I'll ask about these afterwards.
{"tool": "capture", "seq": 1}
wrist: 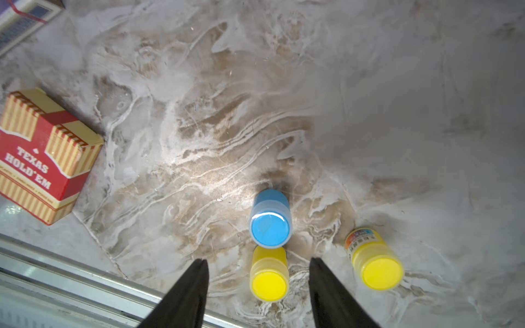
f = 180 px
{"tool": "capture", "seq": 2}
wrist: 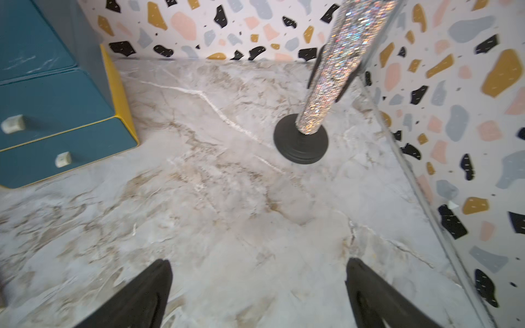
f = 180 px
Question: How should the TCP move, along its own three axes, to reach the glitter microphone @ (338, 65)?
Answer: Head 0.078 metres to the right, 0.087 metres up and 0.144 metres forward.

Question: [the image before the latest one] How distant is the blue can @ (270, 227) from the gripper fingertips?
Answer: 0.045 metres from the fingertips.

